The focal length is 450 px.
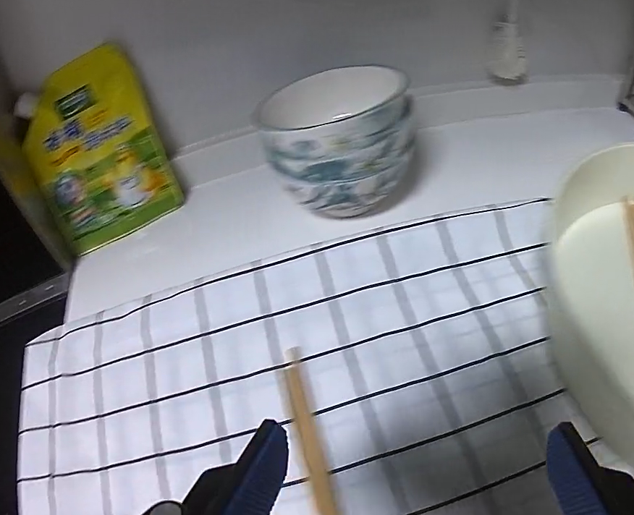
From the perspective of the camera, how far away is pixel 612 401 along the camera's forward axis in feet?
0.557

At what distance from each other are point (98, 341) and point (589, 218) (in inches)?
15.78

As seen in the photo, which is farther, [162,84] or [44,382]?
[162,84]

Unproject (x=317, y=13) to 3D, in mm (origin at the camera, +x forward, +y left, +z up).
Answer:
(360, 11, 221)

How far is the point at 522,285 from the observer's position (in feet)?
0.981

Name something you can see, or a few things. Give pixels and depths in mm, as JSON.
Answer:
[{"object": "checked cloth", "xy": [454, 276], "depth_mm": 313}]

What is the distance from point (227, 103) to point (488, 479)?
380mm

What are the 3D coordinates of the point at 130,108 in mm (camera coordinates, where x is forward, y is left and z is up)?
(365, 175, 136)

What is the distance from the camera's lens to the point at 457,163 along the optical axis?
0.409 meters

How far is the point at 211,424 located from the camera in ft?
0.882

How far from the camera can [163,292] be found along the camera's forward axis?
337mm

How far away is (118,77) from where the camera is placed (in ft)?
1.144

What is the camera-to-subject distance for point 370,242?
32.8 centimetres

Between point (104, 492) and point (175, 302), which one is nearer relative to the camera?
point (104, 492)

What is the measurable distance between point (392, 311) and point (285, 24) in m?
0.269

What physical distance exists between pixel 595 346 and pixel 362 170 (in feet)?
0.653

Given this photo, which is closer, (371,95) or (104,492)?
(104,492)

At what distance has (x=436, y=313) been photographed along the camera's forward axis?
0.970 feet
